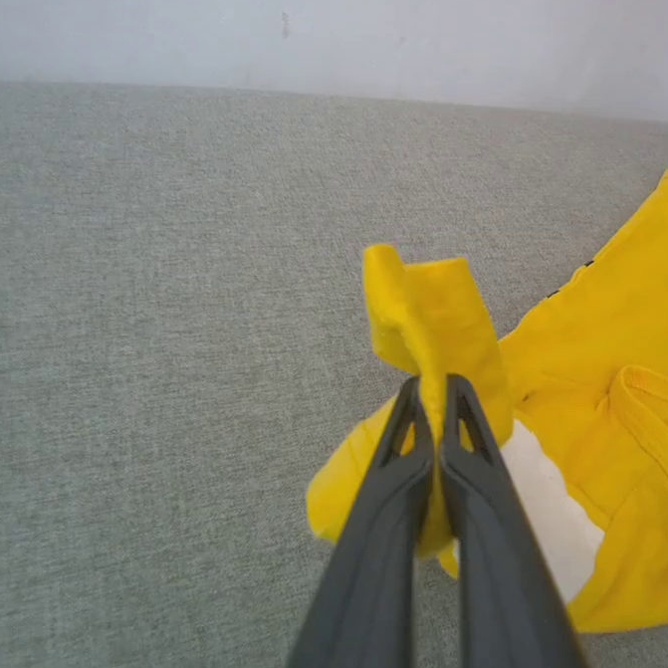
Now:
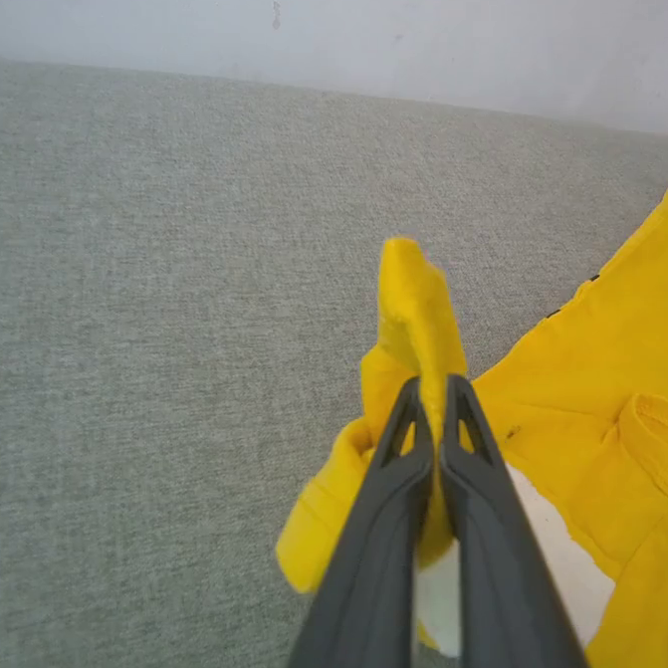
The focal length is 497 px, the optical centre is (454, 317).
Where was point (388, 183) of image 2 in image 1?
[396, 183]
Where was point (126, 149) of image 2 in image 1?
[161, 162]
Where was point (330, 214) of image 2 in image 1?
[344, 214]
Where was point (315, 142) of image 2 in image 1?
[328, 148]
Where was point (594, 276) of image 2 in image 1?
[589, 262]
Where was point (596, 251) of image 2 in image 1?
[591, 239]
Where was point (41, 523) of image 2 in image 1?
[116, 483]
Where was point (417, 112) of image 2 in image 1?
[421, 114]
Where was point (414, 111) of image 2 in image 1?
[419, 112]
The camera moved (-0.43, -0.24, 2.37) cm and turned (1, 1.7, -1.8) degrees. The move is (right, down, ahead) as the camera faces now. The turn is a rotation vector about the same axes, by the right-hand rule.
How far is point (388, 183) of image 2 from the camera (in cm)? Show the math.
In image 1: (396, 183)
Lens distortion: small
With the camera's turn undone = (396, 183) rotated by (-1, -1.7, 1.8) degrees = (385, 190)
Parallax in y = 190 - 183 = 7 px, too small to triangulate
Estimated depth ≈ 26.1 cm
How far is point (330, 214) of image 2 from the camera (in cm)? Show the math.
In image 1: (344, 214)
Lens distortion: small
With the camera's turn undone = (344, 214) rotated by (-1, -1.7, 1.8) degrees = (332, 219)
Parallax in y = 219 - 214 = 5 px, too small to triangulate
Estimated depth ≈ 23.2 cm
